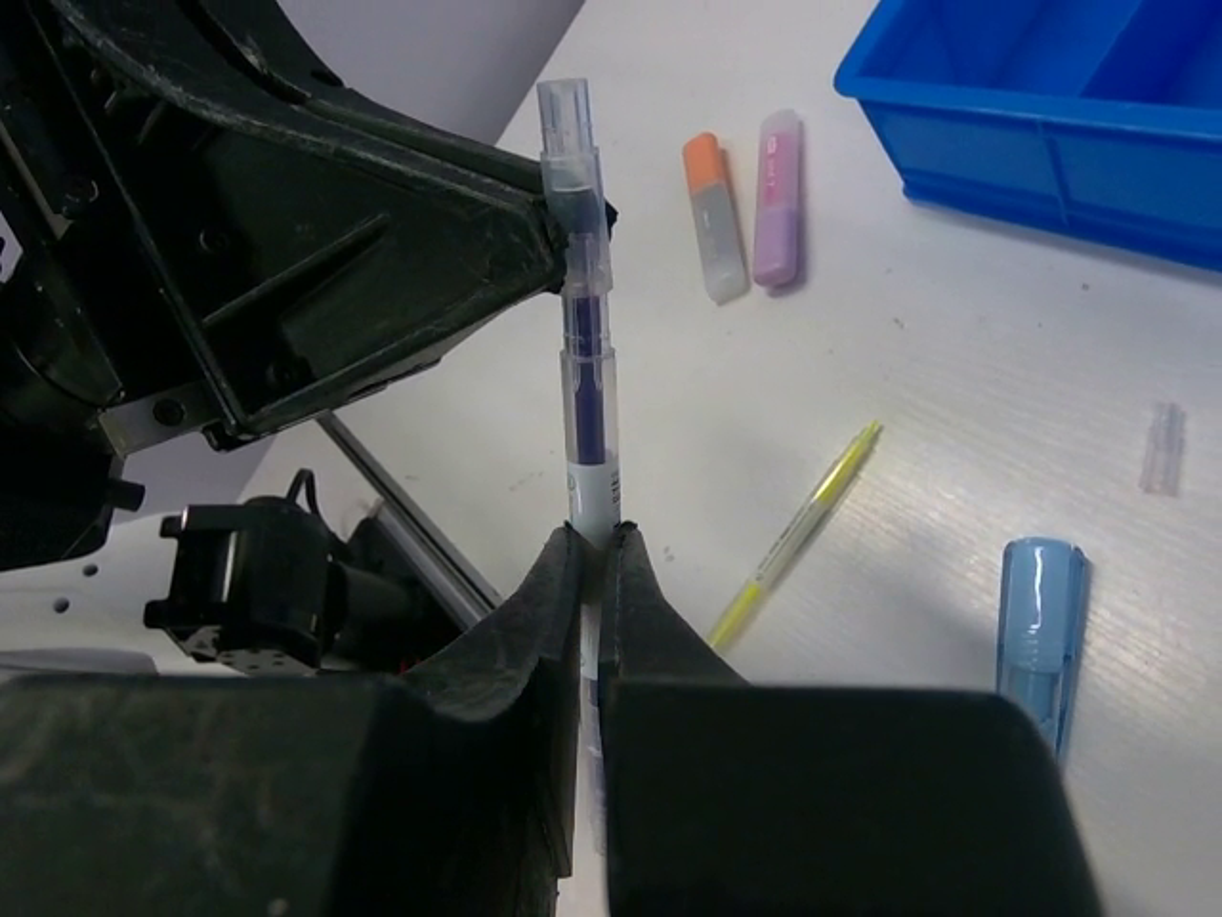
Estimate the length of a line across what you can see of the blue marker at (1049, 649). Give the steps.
Physical span ~ 2.8 cm
Edges: (998, 645), (1081, 653)
Span in the image = sqrt((1081 - 998)**2 + (653 - 645)**2) = 83 px
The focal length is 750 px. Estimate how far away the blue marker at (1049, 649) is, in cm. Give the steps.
Depth = focal length * physical span / span in the image = 750 * 2.8 / 83 = 25.3 cm
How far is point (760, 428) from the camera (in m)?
0.38
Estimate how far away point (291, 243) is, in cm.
14.6
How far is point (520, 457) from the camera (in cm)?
48.3
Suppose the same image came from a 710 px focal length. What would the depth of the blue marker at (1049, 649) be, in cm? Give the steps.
Depth = focal length * physical span / span in the image = 710 * 2.8 / 83 = 24.0 cm
